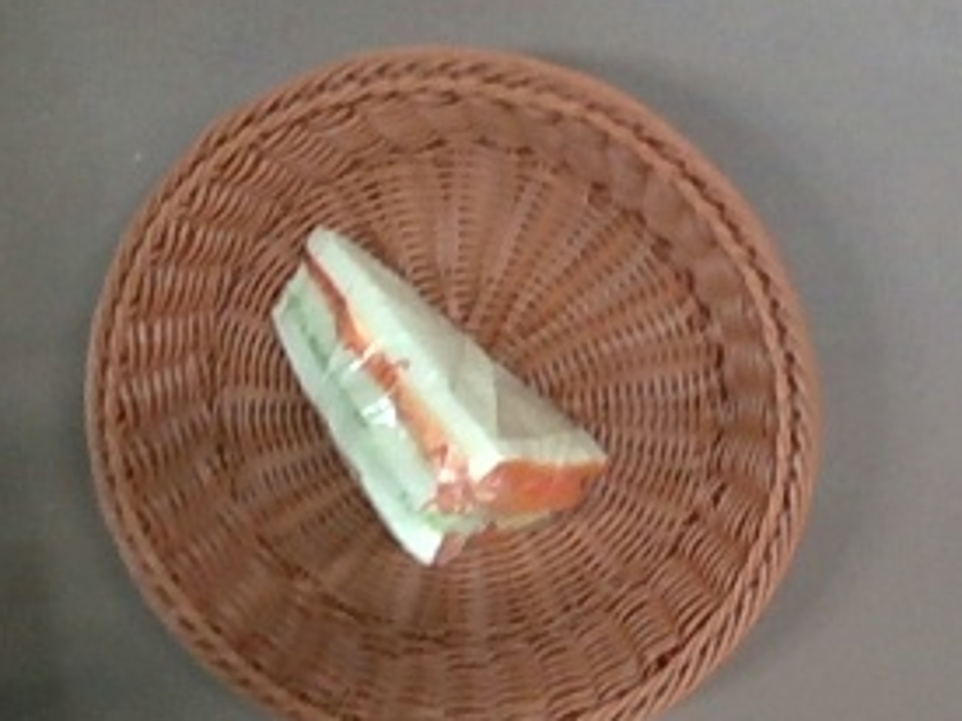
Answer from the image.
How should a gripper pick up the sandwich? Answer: Gently, without squashing it.
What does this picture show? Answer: A wedge-shaped sandwich, apparently in clear wrapping, lies in a round brown woven basket on a plain grey surface.
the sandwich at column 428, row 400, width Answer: 6.9 cm
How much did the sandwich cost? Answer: I can't tell the sandwich's price from the photo.
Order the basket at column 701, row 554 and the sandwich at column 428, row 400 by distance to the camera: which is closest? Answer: The sandwich
